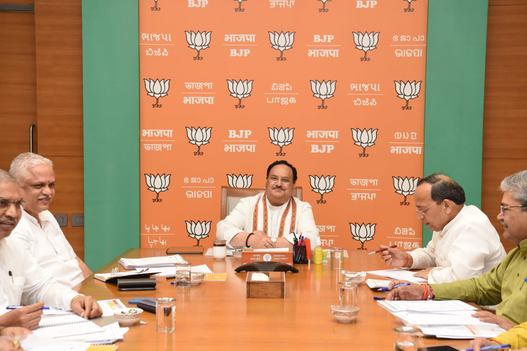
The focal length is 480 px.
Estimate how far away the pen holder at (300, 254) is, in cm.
277.7
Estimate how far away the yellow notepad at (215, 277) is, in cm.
240.8
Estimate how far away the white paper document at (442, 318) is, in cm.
175.6
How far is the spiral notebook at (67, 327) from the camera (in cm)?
163.3
